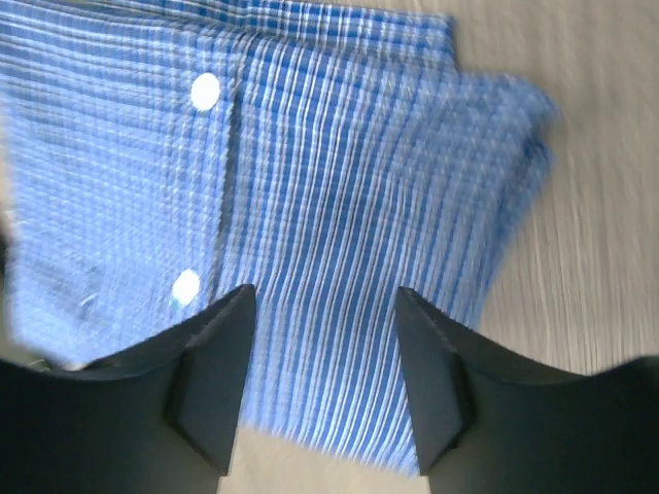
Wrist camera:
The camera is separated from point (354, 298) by 7.2 in.
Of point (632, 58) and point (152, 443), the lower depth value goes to point (152, 443).
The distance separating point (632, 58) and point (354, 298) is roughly 5.8 in.
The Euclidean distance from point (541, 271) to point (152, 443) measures 7.1 in.
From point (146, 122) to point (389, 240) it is 4.6 in.
